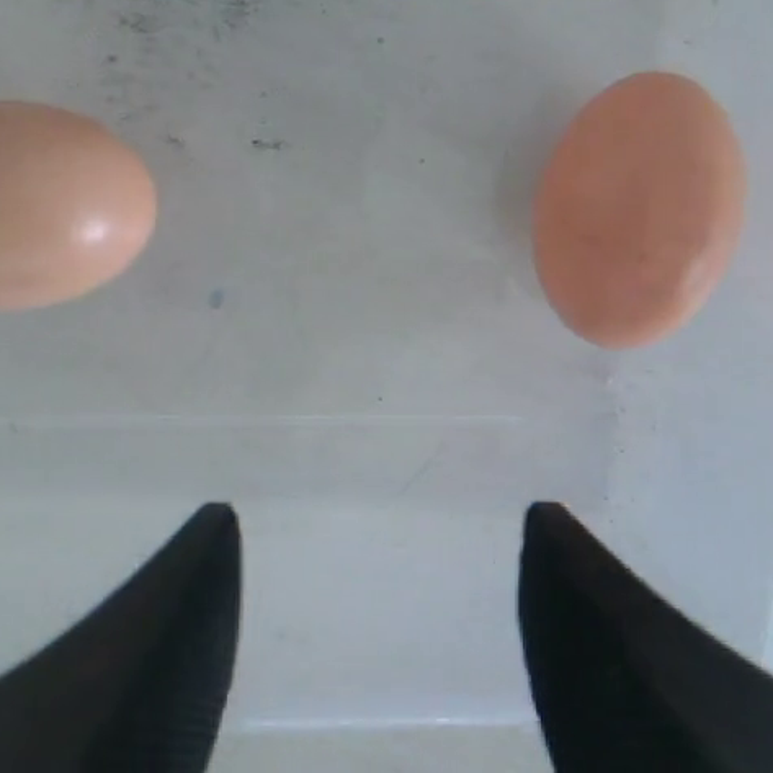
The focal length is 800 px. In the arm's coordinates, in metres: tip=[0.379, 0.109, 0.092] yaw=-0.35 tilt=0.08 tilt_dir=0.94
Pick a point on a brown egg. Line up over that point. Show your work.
Brown egg: pixel (10, 205)
Where the gripper would land: (373, 371)
Gap right in the image ≈ -0.066 m
Gap up in the image ≈ 0.047 m
Image right, in the arm's axes = (cos(yaw), sin(yaw)) = (cos(-0.35), sin(-0.35)) = (0.939, -0.343)
Image up, in the arm's axes = (-sin(yaw), cos(yaw)) = (0.343, 0.939)
Move = gap right × image right + gap up × image up = -0.066 × (0.939, -0.343) + 0.047 × (0.343, 0.939) = (-0.046, 0.067) m
Goal = tip + move = (0.379, 0.109) + (-0.046, 0.067) = (0.333, 0.176) m
Length of the move = √((-0.046)² + 0.067²) = 0.081 m
Lined up before the move (within 0.02 m)? 0.081 ≥ 0.02, so no
